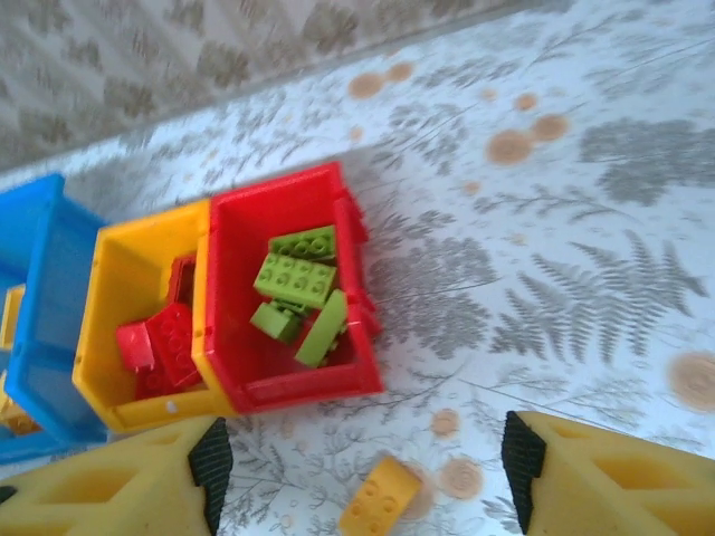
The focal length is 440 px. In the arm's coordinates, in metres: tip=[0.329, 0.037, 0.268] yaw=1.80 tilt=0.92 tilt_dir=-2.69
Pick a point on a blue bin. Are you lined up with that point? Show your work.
Blue bin: pixel (48, 233)
Spot straight below the gripper: (466, 463)
Offset right in the image ~ -0.323 m
Offset up in the image ~ 0.187 m
Image right, in the arm's axes = (cos(yaw), sin(yaw)) = (cos(1.80), sin(1.80)) = (-0.227, 0.974)
Image up, in the arm's axes = (-sin(yaw), cos(yaw)) = (-0.974, -0.227)
Move = offset right * image right + offset up * image up = -0.323 * (-0.227, 0.974) + 0.187 * (-0.974, -0.227) = (-0.109, -0.357) m
Goal = tip + move = (0.329, 0.037) + (-0.109, -0.357) = (0.220, -0.320) m
Length of the move = sqrt((-0.109)**2 + (-0.357)**2) = 0.373 m
Lined up (within 0.02 m)? 0.373 >= 0.02, so no
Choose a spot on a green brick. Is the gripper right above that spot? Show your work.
Green brick: pixel (292, 279)
Spot straight below the gripper: (466, 463)
Offset right in the image ~ -0.120 m
Offset up in the image ~ 0.142 m
Image right, in the arm's axes = (cos(yaw), sin(yaw)) = (cos(1.80), sin(1.80)) = (-0.227, 0.974)
Image up, in the arm's axes = (-sin(yaw), cos(yaw)) = (-0.974, -0.227)
Move = offset right * image right + offset up * image up = -0.120 * (-0.227, 0.974) + 0.142 * (-0.974, -0.227) = (-0.111, -0.149) m
Goal = tip + move = (0.329, 0.037) + (-0.111, -0.149) = (0.218, -0.112) m
Length of the move = sqrt((-0.111)**2 + (-0.149)**2) = 0.186 m
Lined up (within 0.02 m)? 0.186 >= 0.02, so no
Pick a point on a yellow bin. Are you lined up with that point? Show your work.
Yellow bin: pixel (135, 251)
Spot straight below the gripper: (466, 463)
Offset right in the image ~ -0.289 m
Offset up in the image ~ 0.196 m
Image right, in the arm's axes = (cos(yaw), sin(yaw)) = (cos(1.80), sin(1.80)) = (-0.227, 0.974)
Image up, in the arm's axes = (-sin(yaw), cos(yaw)) = (-0.974, -0.227)
Move = offset right * image right + offset up * image up = -0.289 * (-0.227, 0.974) + 0.196 * (-0.974, -0.227) = (-0.125, -0.326) m
Goal = tip + move = (0.329, 0.037) + (-0.125, -0.326) = (0.204, -0.289) m
Length of the move = sqrt((-0.125)**2 + (-0.326)**2) = 0.349 m
Lined up (within 0.02 m)? 0.349 >= 0.02, so no
